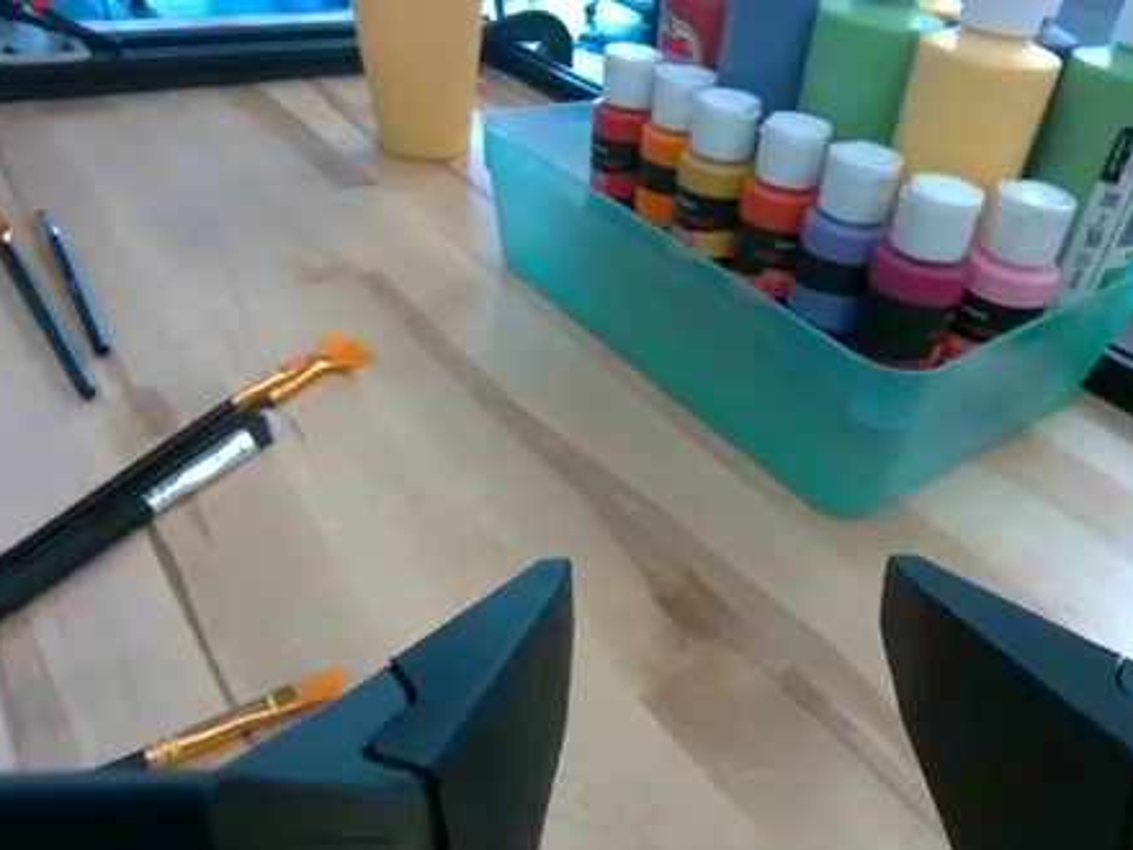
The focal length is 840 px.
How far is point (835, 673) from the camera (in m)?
0.24
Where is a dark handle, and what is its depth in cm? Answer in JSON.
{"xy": [16, 269], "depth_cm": 35.1}
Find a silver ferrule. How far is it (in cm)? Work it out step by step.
Position in the image: (240, 446)
Opposite edges: (149, 506), (252, 439)
Size in pixels = √((252 − 149)² + (506 − 439)²) = 123 px
Actual size ≈ 3.9 cm
Depth = focal length × actual size ÷ size in pixels = 840 × 3.9 ÷ 123 = 26.6 cm
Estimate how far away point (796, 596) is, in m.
0.26
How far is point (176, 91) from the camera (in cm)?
55.8
